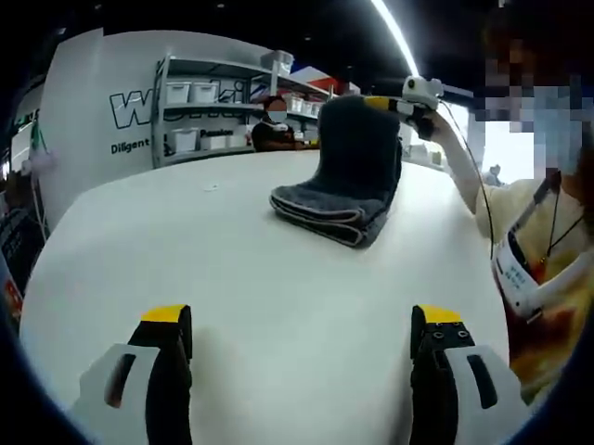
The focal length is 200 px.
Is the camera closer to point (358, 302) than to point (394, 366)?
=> no
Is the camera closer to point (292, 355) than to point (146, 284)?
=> yes
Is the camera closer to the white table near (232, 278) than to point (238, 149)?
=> yes
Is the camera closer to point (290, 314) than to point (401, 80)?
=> yes
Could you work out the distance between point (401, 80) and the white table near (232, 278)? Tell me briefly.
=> Straight line: 554.3 centimeters.
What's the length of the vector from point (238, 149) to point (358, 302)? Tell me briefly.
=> Around 238.8 centimeters, point to point.
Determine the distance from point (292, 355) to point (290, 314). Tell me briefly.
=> Approximately 3.7 centimeters.
